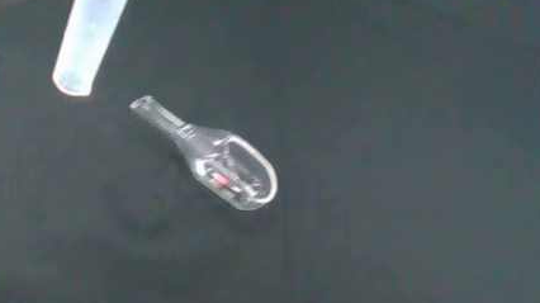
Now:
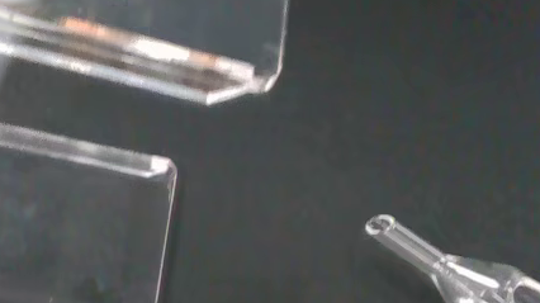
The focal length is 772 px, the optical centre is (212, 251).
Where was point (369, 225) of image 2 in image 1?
[134, 103]
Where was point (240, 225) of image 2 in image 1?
[37, 95]
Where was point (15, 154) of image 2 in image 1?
out of view
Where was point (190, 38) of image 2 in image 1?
out of view
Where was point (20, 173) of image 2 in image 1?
out of view
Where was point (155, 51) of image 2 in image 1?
out of view
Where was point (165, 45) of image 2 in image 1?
out of view
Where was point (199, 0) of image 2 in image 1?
out of view
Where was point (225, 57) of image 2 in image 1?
out of view
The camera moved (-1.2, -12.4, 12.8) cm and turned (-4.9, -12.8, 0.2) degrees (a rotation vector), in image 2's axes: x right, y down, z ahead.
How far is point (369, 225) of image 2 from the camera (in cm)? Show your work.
Match in image 1: (134, 103)
Lens distortion: small
With the camera's turn undone = (134, 103) rotated by (4.9, 12.8, -0.2) degrees = (307, 33)
Shift in y = 33 − 225 = -192 px
Pixels from centre = 33 − 251 = -218 px
Depth = (focal length × move down − pixels from centre × move ahead) / shift = (772 × (-12.4) − (-218) × 12.8) / (-192) = (-9572.8 − (-2790.4)) / (-192) = -6782.4 / (-192) = 35.3 cm
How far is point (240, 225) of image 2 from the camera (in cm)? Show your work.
Match in image 1: (37, 95)
Lens distortion: small
With the camera's turn undone = (37, 95) rotated by (4.9, 12.8, -0.2) degrees = (210, 30)
Shift in y = 30 − 225 = -195 px
Pixels from centre = 30 − 251 = -221 px
Depth = (focal length × move down − pixels from centre × move ahead) / shift = (772 × (-12.4) − (-221) × 12.8) / (-195) = (-9572.8 − (-2828.8)) / (-195) = -6744 / (-195) = 34.6 cm
